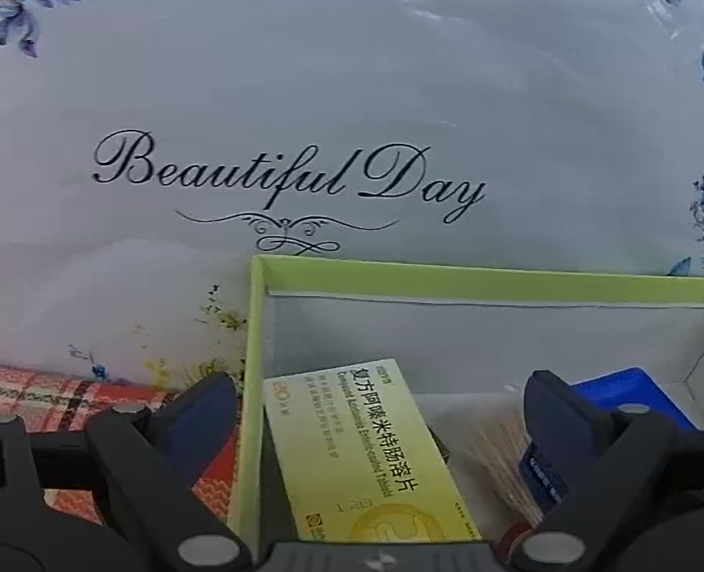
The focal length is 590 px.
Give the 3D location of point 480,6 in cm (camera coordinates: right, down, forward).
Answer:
(4.9, -10.7, 20.4)

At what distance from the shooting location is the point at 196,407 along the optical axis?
118 mm

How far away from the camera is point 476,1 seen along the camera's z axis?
202mm

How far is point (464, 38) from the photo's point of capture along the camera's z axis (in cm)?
21.1

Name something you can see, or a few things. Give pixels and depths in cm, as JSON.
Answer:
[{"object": "yellow medicine carton", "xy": [366, 454], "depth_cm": 23.3}, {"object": "floral bag", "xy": [269, 60], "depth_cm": 21.3}, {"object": "green box", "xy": [499, 276], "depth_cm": 26.5}]

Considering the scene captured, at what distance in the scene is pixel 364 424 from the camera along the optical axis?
24.6 centimetres

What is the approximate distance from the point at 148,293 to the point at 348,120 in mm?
130

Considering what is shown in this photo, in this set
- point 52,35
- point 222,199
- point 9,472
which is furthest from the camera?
point 222,199

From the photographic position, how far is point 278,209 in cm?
25.1

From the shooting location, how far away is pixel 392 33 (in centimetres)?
20.9

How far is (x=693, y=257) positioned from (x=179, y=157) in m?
0.27

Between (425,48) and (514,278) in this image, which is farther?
(514,278)

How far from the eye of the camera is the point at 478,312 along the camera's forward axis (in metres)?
0.28

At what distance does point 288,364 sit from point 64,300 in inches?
4.75

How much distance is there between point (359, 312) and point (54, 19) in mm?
187

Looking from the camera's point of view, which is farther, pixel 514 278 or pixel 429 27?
pixel 514 278

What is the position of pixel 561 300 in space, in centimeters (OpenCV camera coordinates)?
(10.3, 0.8, 27.7)

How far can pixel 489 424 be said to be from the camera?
302mm
